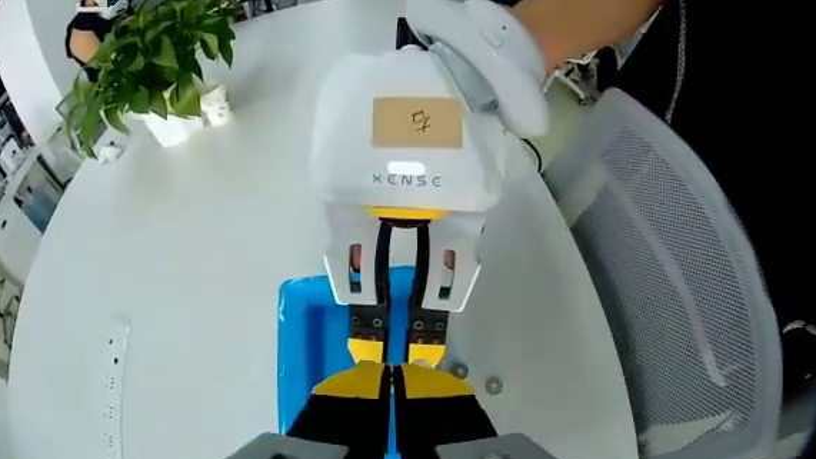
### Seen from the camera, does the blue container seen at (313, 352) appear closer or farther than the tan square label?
Farther

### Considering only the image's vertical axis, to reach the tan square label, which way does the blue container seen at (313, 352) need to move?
Up

